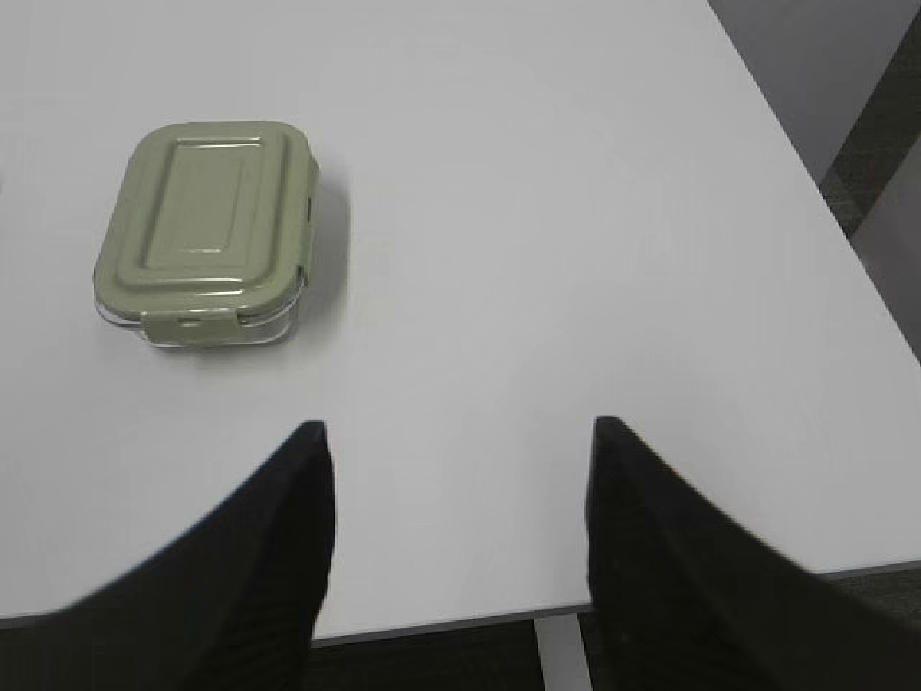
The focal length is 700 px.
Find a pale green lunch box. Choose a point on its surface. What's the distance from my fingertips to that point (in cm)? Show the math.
Where the fingertips would meet: pixel (456, 468), depth ≈ 12.1 cm
Pale green lunch box: pixel (203, 265), depth ≈ 34.6 cm
Ahead = object depth - fingertip depth = 34.6 - 12.1 = 22.5 cm
Right of the fingertips ≈ -12.6 cm
Down from the fingertips ≈ -5.2 cm
Distance = √(ahead² + right² + down²) = √(22.5² + (-12.6)² + (-5.2)²) = 26.3 cm
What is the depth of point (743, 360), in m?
0.400
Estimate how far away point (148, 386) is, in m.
0.377
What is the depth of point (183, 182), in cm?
37.9
